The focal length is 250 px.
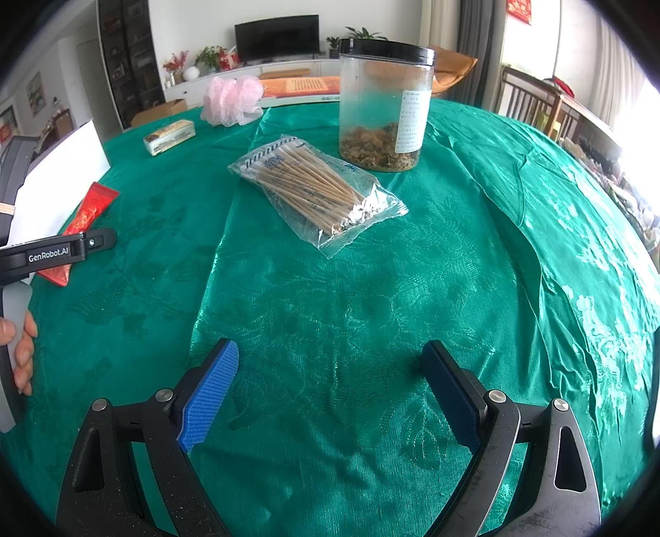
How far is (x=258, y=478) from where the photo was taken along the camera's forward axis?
0.262ft

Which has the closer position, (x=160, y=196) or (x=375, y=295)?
(x=375, y=295)

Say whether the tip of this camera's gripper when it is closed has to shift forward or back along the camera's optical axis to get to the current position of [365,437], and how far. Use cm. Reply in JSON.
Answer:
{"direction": "back", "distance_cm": 3.7}

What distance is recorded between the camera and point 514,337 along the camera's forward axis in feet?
0.376

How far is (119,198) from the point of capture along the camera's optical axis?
0.216 metres

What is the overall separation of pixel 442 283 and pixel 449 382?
0.237 feet

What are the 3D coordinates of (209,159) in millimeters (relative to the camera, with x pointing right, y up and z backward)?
(-133, 129, -244)

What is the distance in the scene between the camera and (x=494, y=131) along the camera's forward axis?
333 millimetres

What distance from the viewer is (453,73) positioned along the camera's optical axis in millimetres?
1331

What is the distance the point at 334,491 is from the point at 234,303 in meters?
0.108

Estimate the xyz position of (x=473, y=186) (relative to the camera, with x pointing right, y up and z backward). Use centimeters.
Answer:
(13.8, 8.1, -20.0)

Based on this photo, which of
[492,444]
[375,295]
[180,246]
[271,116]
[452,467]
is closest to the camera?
[492,444]

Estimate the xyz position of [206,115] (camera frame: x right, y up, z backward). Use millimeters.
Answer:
(-164, 215, -267)

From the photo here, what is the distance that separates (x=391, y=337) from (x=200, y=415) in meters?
0.093

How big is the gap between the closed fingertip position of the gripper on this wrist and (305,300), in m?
0.026

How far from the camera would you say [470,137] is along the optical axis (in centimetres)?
29.0

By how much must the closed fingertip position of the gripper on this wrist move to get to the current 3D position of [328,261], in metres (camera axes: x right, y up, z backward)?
(0.000, 0.044, -0.022)

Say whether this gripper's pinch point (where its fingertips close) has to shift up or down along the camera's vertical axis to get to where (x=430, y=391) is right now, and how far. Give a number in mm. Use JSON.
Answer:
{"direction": "down", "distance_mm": 19}

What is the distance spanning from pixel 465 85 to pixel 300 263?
263.0 cm

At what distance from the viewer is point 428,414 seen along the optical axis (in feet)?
0.316

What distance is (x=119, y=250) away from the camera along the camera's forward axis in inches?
6.44

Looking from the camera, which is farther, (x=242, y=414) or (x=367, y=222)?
(x=367, y=222)

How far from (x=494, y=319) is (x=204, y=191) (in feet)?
0.806

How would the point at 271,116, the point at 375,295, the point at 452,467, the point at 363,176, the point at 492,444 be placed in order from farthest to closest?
the point at 271,116 → the point at 363,176 → the point at 375,295 → the point at 452,467 → the point at 492,444

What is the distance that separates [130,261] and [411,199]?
0.229 m

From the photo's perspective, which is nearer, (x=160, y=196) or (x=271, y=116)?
(x=160, y=196)

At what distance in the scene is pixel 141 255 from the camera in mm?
158
